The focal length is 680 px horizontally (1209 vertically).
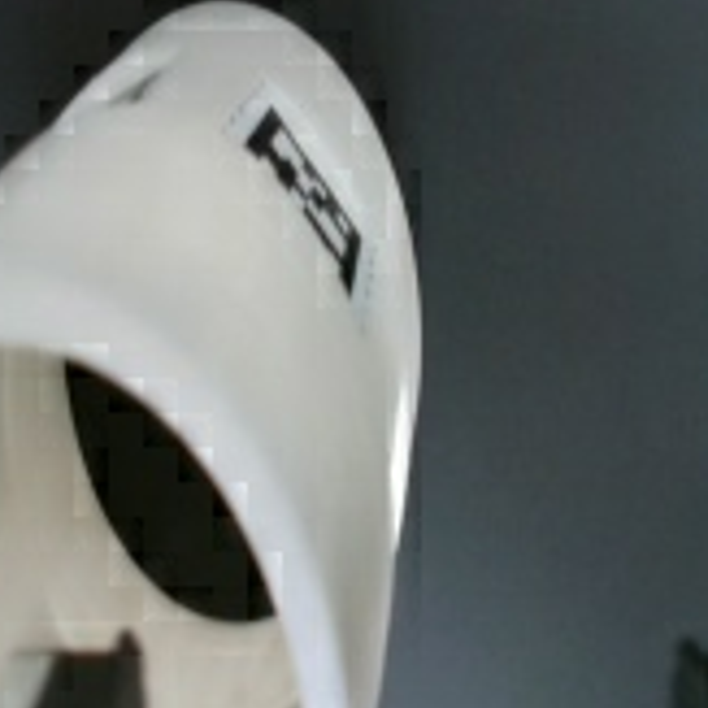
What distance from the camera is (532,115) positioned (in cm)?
15.4

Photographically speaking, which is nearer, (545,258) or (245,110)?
(245,110)

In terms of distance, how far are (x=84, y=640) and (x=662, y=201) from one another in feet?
0.45

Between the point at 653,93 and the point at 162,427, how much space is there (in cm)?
12.1

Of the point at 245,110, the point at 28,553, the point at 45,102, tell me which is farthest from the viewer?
the point at 45,102

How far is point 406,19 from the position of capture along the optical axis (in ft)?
0.50

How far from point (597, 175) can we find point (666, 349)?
29 mm

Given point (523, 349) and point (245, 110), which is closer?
point (245, 110)

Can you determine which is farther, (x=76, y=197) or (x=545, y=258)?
(x=545, y=258)

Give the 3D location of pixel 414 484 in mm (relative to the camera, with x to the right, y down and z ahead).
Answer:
(15, 18, 167)

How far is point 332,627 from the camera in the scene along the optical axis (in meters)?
0.07

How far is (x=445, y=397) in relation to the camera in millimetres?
164

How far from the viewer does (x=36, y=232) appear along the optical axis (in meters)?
0.07

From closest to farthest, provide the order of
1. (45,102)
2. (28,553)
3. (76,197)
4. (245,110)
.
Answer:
(76,197) → (245,110) → (28,553) → (45,102)

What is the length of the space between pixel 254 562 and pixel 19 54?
85 mm

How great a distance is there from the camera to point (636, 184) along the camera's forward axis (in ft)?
0.51

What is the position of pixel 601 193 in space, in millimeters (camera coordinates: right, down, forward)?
(57, -21, 157)

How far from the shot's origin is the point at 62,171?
7.6 centimetres

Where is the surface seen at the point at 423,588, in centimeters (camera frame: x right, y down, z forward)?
(1.7, 3.3, 17.1)

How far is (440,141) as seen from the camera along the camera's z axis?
0.510ft

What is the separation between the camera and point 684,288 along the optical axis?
0.523 feet

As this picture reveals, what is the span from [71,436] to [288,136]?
3.18 inches

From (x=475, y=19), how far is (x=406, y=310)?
0.137 ft
